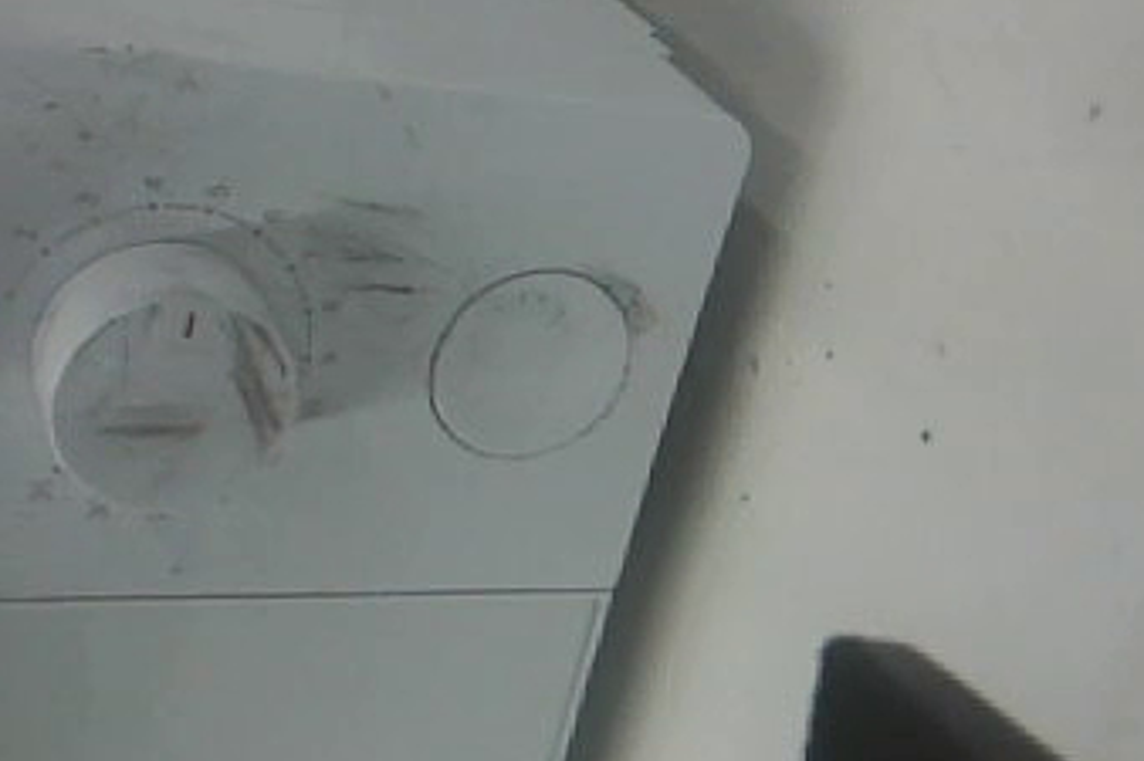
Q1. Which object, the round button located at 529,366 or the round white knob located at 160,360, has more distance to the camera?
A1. the round button

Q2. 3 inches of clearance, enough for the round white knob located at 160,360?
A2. yep

